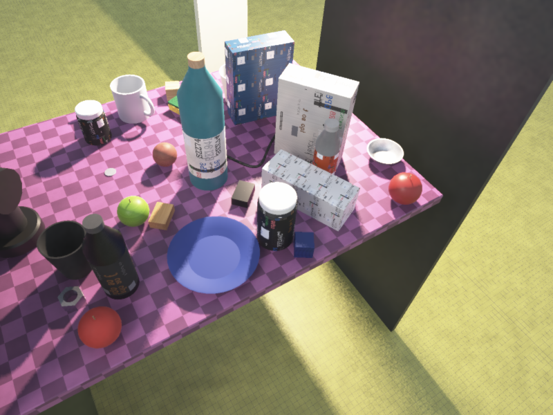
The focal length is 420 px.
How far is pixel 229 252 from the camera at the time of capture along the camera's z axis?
861mm

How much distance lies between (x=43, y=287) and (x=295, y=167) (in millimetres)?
549

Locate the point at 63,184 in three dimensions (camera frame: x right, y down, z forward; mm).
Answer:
(-481, -52, 961)

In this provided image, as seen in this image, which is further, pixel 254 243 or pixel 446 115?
pixel 446 115

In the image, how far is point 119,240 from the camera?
0.700 metres

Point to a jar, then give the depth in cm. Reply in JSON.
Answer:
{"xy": [276, 216], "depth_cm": 78.3}

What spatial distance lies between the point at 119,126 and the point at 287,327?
1073 mm

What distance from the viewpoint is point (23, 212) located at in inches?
33.93

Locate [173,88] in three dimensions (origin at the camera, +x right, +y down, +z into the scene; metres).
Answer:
(-0.279, -0.320, 1.145)

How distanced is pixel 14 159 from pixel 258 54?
0.624 metres

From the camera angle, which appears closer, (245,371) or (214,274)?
(214,274)

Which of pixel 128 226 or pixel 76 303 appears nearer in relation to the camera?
pixel 76 303

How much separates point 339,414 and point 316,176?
1.060 m

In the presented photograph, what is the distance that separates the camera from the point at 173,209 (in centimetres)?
92.0

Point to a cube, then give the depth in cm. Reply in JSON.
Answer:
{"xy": [303, 245], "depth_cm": 84.0}

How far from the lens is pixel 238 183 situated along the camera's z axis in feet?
3.148

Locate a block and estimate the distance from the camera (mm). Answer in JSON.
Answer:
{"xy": [171, 89], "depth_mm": 1145}

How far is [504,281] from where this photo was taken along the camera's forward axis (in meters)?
1.958

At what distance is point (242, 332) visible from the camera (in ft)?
5.714

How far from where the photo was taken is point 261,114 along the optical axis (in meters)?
1.127
